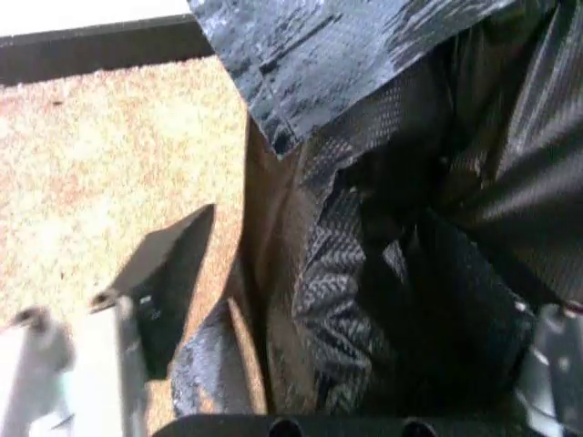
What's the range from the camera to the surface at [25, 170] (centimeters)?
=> The surface at [25, 170] lies at roughly 33.6 cm from the camera.
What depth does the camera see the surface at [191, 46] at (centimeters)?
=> Along the camera's viewing axis, the surface at [191, 46] is 39.5 cm out.
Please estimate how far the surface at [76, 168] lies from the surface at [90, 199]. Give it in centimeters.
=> A string stretched from the surface at [76, 168] to the surface at [90, 199] would measure 3.7 cm.
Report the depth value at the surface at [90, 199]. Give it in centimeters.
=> The range from the camera to the surface at [90, 199] is 33.4 cm.
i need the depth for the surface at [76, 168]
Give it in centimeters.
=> Looking through the camera, the surface at [76, 168] is about 34.2 cm away.
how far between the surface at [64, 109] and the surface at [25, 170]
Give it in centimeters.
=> The surface at [64, 109] and the surface at [25, 170] sit about 6.9 cm from each other.
